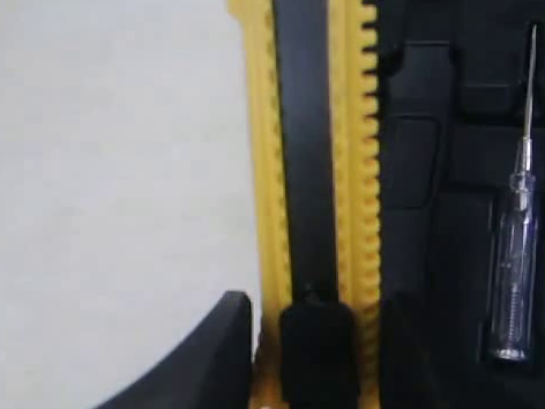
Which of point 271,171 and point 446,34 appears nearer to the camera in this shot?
point 271,171

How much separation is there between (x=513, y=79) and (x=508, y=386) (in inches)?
4.86

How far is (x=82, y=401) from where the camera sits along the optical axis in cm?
27.6

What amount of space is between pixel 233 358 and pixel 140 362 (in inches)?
7.50

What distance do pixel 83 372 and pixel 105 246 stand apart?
0.065 meters

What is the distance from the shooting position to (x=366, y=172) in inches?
4.08

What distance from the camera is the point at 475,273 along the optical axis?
214mm

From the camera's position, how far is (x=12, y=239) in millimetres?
333

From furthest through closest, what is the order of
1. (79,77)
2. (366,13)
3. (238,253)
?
1. (79,77)
2. (238,253)
3. (366,13)

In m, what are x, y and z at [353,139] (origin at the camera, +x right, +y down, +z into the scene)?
(0.015, -0.012, 0.102)

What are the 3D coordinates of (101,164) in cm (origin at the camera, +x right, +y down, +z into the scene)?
(-9.9, -2.3, 33.4)

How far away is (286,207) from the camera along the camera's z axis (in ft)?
0.352

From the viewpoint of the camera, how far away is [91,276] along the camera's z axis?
0.305 meters

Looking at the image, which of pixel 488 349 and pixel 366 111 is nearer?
pixel 366 111

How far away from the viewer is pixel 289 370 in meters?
0.084

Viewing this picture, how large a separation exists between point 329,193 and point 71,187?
0.858ft

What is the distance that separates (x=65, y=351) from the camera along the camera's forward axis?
290 millimetres

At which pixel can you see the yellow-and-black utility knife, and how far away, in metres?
[307,148], 0.104 metres
